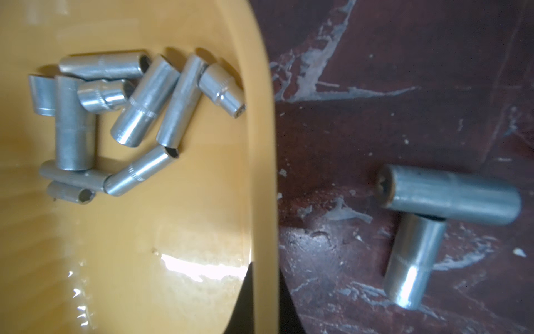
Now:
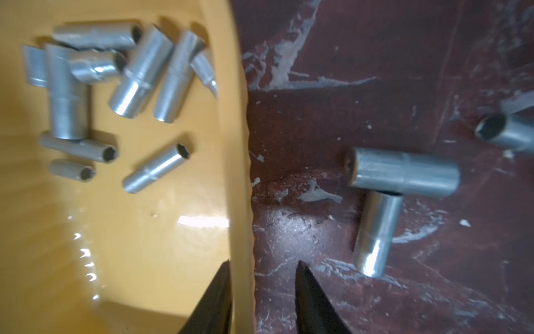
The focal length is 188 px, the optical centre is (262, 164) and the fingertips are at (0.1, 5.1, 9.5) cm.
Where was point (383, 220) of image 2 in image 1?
[422, 246]
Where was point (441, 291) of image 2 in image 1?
[487, 327]
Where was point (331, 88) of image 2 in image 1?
[363, 100]
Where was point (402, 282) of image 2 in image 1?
[440, 314]
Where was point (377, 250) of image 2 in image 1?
[414, 279]
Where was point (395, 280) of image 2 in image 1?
[432, 311]
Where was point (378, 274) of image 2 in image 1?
[414, 306]
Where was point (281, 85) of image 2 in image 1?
[307, 96]
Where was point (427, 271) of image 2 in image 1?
[470, 303]
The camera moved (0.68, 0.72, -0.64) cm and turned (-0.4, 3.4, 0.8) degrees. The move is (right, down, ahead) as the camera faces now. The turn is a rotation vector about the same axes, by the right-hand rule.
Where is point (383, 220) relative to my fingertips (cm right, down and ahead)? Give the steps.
In image 1: (422, 246)
Lens distortion: small
Corrected for the turn = (422, 246) rotated by (0.4, -3.4, -0.8) degrees = (404, 239)
Parallax in x = 404 − 383 = 21 px
Pixels from centre = 404 − 262 = 142 px
Depth = (focal length × move right − pixels from centre × move ahead) ÷ parallax = (188 × 0.68 − 142 × (-0.64)) ÷ 21 = (127.84 − (-90.88)) ÷ 21 = 218.72 ÷ 21 = 10.4 cm
Right of the camera ≈ 6.7 cm
Down from the camera ≈ 2.9 cm
Offset = (right, down, depth) − fingertips = (6.7, 2.9, 10.4) − (0.1, 5.1, 9.5) = (6.6, -2.2, 0.9) cm
Between the fingers? no
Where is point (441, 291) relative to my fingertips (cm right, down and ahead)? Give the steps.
In image 1: (487, 327)
Lens distortion: small
Corrected for the turn = (487, 327) rotated by (0.4, -3.4, -0.8) degrees = (463, 311)
Parallax in x = 463 − 441 = 22 px
Pixels from centre = 463 − 262 = 201 px
Depth = (focal length × move right − pixels from centre × move ahead) ÷ parallax = (188 × 0.68 − 201 × (-0.64)) ÷ 22 = (127.84 − (-128.64)) ÷ 22 = 256.48 ÷ 22 = 11.7 cm
Right of the camera ≈ 11.2 cm
Down from the camera ≈ 7.4 cm
Offset = (right, down, depth) − fingertips = (11.2, 7.4, 11.7) − (0.1, 5.1, 9.5) = (11.1, 2.3, 2.2) cm
Between the fingers? no
